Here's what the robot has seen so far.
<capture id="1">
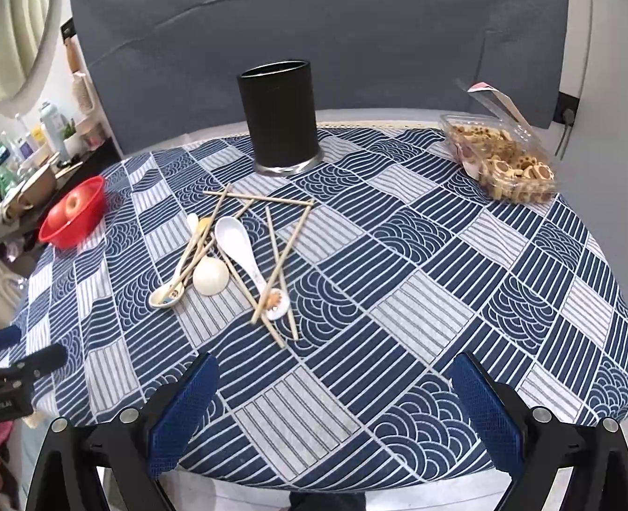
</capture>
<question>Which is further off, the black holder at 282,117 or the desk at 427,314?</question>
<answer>The black holder</answer>
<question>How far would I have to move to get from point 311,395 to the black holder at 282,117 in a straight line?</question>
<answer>34.0 centimetres</answer>
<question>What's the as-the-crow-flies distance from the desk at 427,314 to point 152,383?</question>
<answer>26.8 centimetres</answer>
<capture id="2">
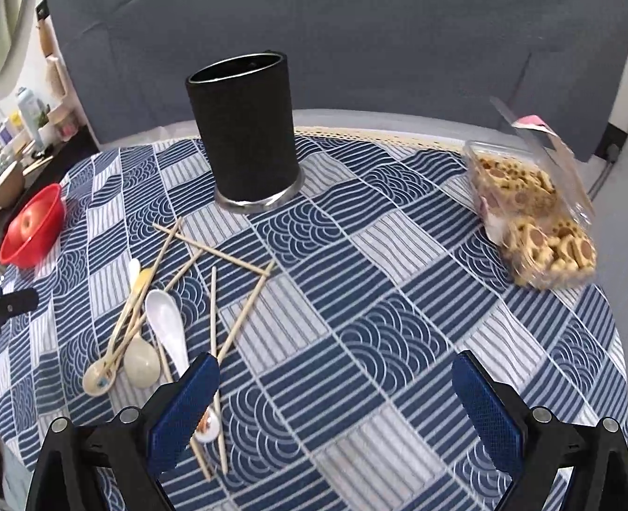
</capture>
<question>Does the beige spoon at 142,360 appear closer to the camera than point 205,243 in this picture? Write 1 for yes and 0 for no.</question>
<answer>1</answer>
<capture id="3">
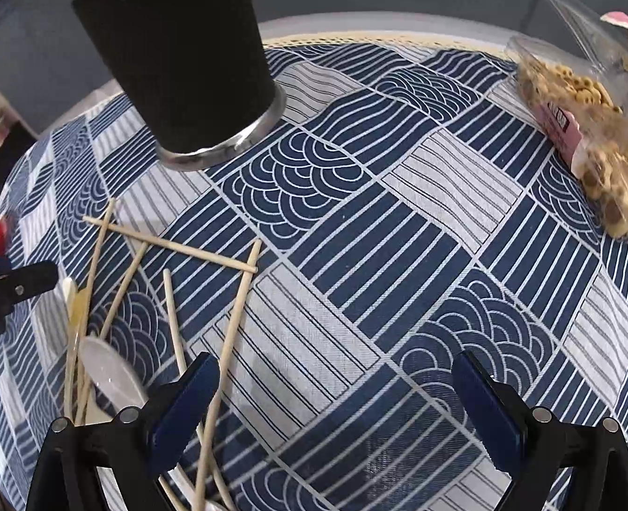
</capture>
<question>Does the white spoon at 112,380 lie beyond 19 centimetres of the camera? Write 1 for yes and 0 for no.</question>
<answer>0</answer>
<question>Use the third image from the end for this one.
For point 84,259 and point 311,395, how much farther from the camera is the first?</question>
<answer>15.8 centimetres</answer>
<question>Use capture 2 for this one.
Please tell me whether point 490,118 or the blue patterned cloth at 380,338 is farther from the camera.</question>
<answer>Point 490,118</answer>
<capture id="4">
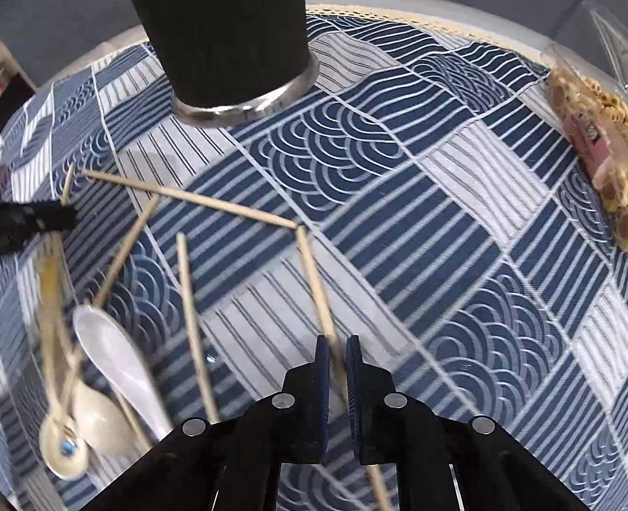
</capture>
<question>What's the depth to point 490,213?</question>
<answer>14.2 centimetres</answer>
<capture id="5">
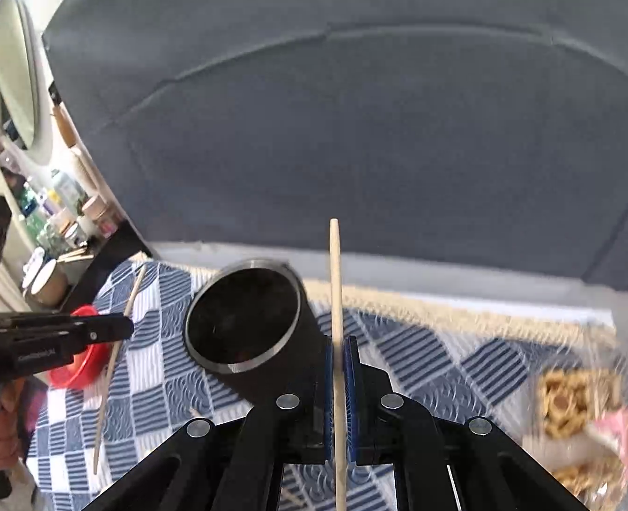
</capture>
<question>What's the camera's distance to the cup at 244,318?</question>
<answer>27.0 centimetres</answer>
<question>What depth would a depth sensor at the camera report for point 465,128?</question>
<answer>23.2 centimetres</answer>
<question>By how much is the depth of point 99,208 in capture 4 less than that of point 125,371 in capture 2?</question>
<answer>5.7 centimetres</answer>
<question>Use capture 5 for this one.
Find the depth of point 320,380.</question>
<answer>8.9 centimetres</answer>
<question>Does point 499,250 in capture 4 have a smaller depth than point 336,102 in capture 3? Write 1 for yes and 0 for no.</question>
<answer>1</answer>
